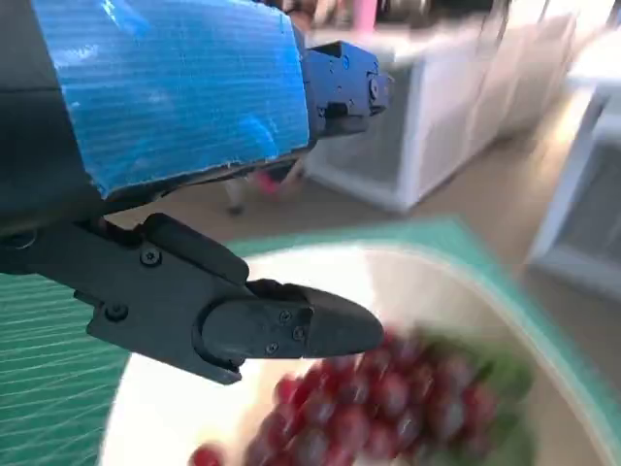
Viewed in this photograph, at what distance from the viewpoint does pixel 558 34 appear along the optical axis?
1.946 metres

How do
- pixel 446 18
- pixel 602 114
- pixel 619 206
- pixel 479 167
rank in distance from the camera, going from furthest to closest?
1. pixel 479 167
2. pixel 446 18
3. pixel 619 206
4. pixel 602 114

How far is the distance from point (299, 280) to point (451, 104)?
56.09 inches

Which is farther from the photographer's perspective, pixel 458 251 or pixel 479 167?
pixel 479 167

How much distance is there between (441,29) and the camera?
142.4 centimetres

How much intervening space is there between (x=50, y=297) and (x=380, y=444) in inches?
12.58

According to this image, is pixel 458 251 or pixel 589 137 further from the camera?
pixel 589 137

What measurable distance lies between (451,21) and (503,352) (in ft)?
5.207

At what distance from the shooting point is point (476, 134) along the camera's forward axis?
1768 millimetres

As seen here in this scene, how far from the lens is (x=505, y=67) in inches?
66.00

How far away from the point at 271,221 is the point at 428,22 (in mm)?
1024

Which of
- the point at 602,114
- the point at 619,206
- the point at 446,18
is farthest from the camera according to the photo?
the point at 446,18

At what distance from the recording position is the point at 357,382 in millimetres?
193

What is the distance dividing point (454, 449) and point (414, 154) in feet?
4.471

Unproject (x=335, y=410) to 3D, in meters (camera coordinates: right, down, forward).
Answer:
(0.013, 0.086, 0.187)

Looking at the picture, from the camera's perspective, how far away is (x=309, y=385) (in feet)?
0.665

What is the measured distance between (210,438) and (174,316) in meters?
0.167

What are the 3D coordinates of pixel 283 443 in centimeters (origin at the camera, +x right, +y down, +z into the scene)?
(-1.3, 10.2, 18.6)

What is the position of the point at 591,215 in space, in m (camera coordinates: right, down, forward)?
(0.823, -0.059, 1.099)

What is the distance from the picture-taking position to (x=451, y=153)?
166.5 cm

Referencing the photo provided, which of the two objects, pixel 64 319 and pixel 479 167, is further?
pixel 479 167

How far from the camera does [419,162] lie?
1.491 meters

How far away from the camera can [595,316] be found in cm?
107.7
